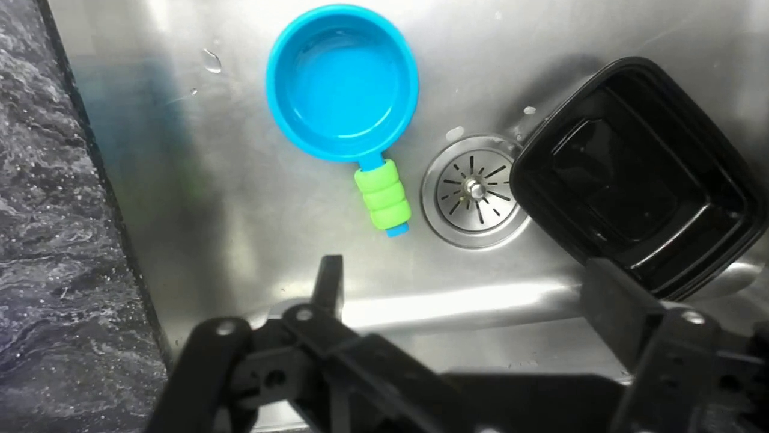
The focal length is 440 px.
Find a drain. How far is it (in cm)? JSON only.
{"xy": [473, 212], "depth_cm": 42.8}
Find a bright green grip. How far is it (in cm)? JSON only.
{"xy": [380, 185], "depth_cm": 37.1}
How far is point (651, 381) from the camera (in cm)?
8.3
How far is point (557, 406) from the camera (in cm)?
8.6
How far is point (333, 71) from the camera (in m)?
0.36
